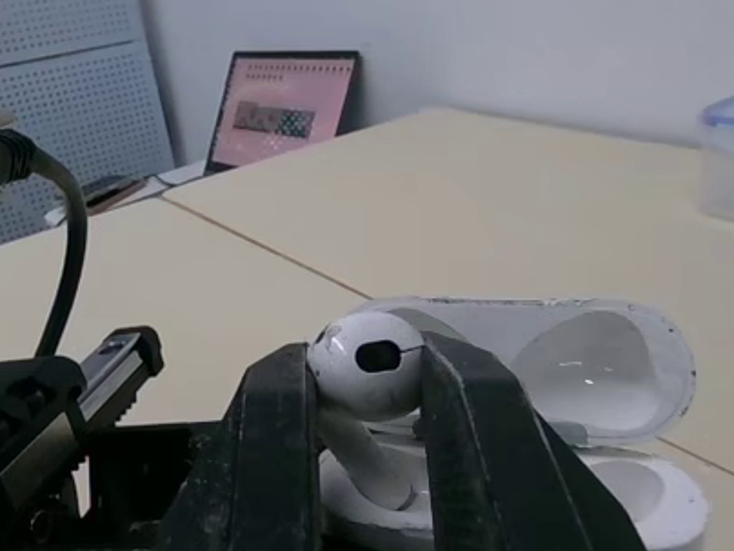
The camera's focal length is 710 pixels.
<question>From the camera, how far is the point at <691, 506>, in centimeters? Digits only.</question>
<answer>9.7</answer>
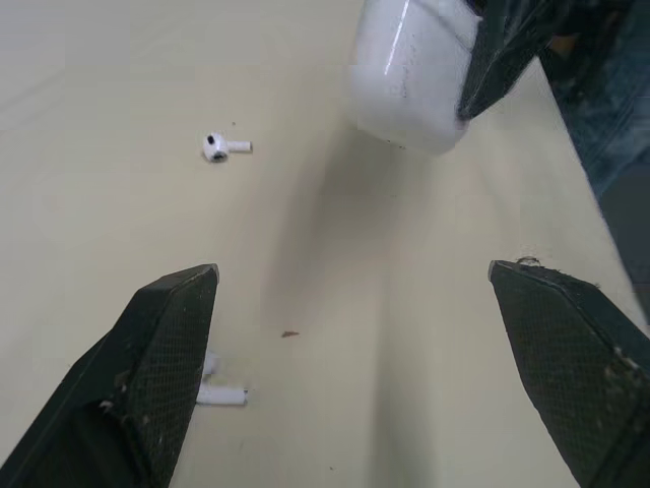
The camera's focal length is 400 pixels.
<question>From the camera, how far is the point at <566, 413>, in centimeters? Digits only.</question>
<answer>7.0</answer>
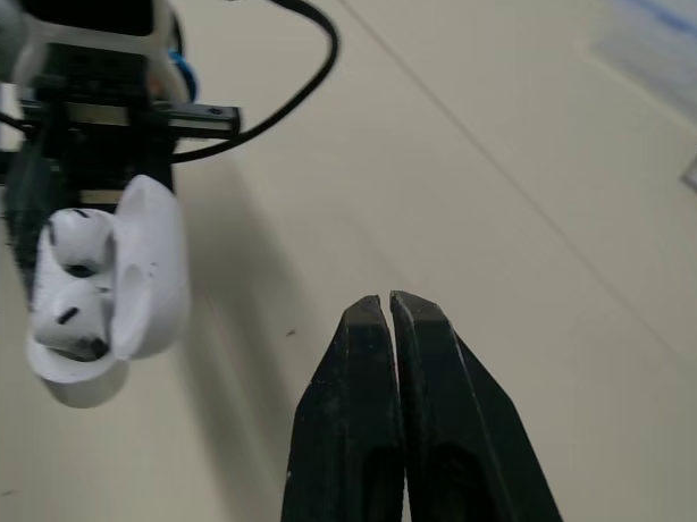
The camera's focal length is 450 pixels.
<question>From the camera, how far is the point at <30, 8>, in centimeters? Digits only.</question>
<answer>14.2</answer>
